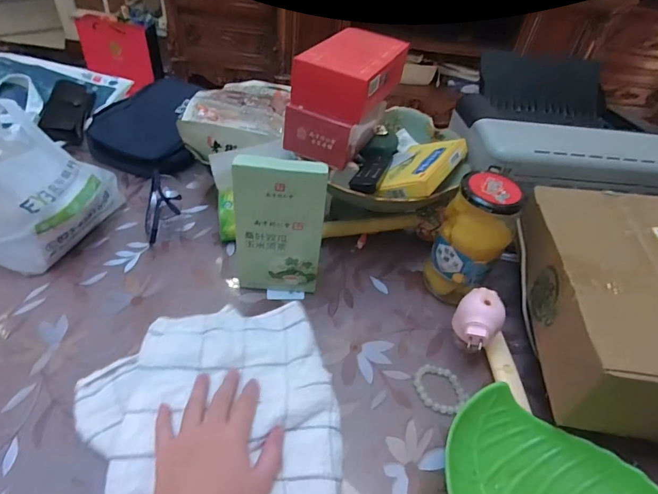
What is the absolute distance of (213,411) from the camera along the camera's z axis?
44.9 centimetres

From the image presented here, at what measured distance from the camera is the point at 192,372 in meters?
0.504

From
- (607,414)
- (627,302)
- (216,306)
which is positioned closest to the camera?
(607,414)

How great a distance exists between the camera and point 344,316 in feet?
1.978

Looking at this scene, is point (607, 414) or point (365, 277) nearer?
point (607, 414)

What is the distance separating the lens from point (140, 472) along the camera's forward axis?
1.374ft

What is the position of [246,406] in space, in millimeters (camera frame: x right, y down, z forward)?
(-91, 174, 462)

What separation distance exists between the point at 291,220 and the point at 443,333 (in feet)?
0.884

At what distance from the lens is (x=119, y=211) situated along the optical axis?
710 millimetres

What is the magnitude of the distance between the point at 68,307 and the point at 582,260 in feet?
2.152

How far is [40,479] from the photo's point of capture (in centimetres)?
42.1

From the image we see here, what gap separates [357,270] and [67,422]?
16.57 inches

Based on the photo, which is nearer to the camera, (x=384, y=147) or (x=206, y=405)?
(x=206, y=405)

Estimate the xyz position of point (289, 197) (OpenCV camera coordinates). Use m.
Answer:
(-0.048, -0.058, 0.504)

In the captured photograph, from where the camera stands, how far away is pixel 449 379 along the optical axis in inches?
21.28

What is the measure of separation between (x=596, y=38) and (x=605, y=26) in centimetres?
4.8

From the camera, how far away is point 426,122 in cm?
76.7

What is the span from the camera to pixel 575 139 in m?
0.616

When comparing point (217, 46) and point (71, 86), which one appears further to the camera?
point (217, 46)

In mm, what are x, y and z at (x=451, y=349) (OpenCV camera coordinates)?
(167, 140, 580)

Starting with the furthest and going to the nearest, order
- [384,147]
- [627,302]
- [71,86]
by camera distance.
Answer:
[71,86] → [384,147] → [627,302]

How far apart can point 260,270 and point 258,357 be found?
0.121 m

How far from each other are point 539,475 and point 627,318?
7.51 inches
